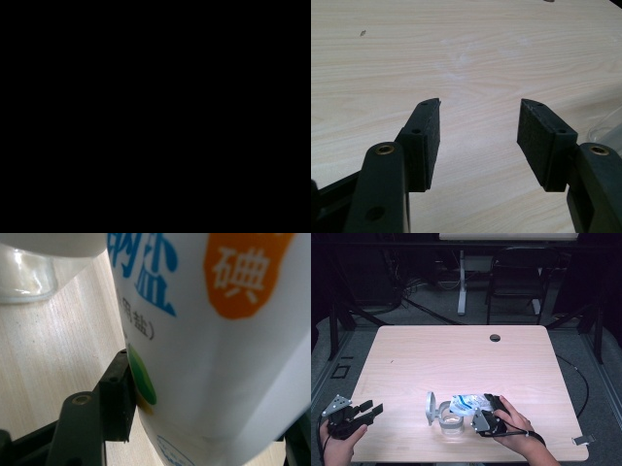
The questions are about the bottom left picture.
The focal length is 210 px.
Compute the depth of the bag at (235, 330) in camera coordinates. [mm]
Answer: 43 mm
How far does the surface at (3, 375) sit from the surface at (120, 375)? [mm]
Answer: 95 mm
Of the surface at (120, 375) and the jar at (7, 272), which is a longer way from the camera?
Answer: the jar at (7, 272)
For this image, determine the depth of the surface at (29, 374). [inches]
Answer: 5.6 in
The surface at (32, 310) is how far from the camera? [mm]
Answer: 151 mm
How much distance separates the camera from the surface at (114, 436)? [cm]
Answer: 7.9 cm
